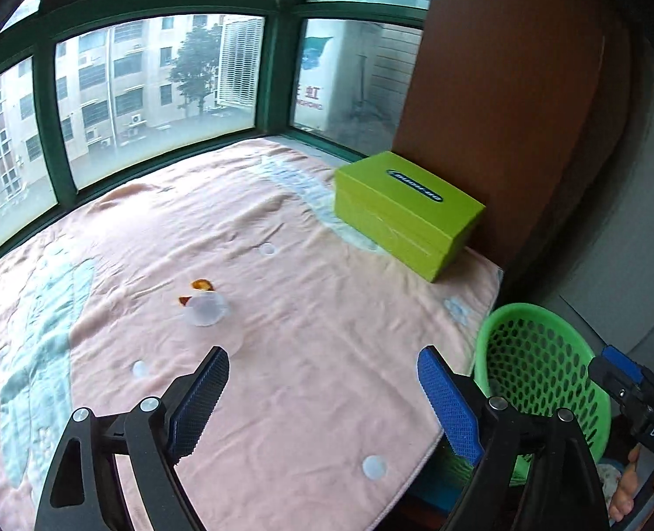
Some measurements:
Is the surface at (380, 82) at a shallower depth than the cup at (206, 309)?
no

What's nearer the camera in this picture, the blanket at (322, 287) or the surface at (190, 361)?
the surface at (190, 361)

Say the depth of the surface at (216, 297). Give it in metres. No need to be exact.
0.30 metres

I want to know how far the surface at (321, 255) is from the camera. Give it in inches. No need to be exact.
15 inches

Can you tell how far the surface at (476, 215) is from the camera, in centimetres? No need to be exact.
35 centimetres

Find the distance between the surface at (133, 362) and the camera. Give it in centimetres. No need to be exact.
22 centimetres

